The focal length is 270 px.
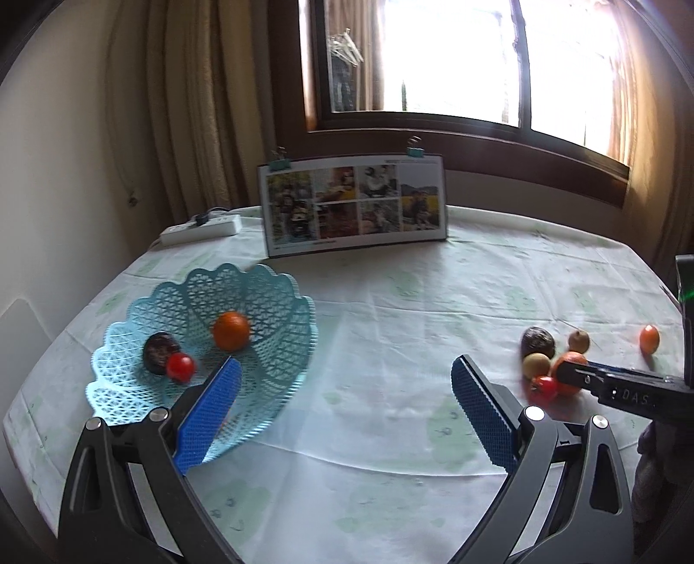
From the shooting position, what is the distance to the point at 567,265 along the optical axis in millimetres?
339

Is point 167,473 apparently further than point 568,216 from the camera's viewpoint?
No

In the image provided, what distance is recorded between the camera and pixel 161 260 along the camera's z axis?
425 millimetres

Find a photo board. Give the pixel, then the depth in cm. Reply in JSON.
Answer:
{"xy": [355, 204], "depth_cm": 39.0}

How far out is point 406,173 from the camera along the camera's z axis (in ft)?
1.260

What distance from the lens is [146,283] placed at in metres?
0.361

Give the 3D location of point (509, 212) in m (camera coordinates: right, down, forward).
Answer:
(0.515, -0.224, 0.696)

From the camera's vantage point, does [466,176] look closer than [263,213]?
No

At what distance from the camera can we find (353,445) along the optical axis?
0.539 feet

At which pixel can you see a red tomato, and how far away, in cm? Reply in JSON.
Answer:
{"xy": [179, 365], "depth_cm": 19.3}

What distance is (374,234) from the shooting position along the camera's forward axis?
1.333ft

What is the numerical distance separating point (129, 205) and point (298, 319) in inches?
31.40

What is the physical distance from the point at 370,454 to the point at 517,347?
17.8 centimetres

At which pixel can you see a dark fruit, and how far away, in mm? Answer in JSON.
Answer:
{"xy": [158, 347], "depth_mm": 202}

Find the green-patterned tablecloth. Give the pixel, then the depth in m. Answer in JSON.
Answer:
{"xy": [391, 303], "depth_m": 0.294}

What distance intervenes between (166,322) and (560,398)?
1.311ft

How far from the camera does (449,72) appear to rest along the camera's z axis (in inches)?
26.30

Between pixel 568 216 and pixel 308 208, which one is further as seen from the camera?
pixel 568 216

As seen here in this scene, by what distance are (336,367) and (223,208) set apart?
510 mm

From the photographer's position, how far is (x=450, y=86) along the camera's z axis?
69.8cm

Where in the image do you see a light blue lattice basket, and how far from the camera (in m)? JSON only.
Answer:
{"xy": [281, 303], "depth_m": 0.243}

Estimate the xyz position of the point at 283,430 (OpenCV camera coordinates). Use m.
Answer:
(-0.046, 0.109, 0.175)

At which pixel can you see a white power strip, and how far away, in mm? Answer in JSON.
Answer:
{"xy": [202, 228], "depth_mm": 477}
